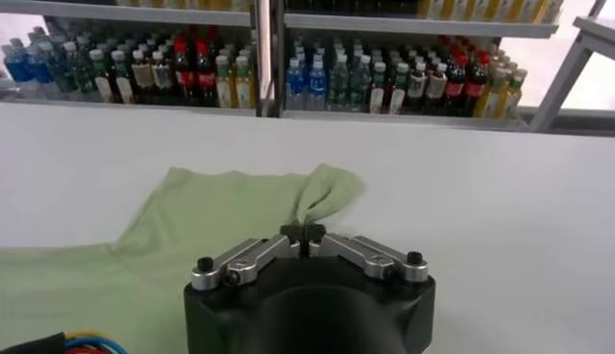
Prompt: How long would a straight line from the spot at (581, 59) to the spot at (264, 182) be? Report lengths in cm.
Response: ~107.9cm

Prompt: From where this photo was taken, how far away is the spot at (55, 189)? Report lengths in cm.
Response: ~24.9cm

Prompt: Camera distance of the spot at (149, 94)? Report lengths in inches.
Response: ~45.7in

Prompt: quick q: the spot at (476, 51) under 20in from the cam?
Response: no

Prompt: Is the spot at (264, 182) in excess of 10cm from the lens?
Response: yes

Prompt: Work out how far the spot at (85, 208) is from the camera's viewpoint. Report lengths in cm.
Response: ~23.7cm

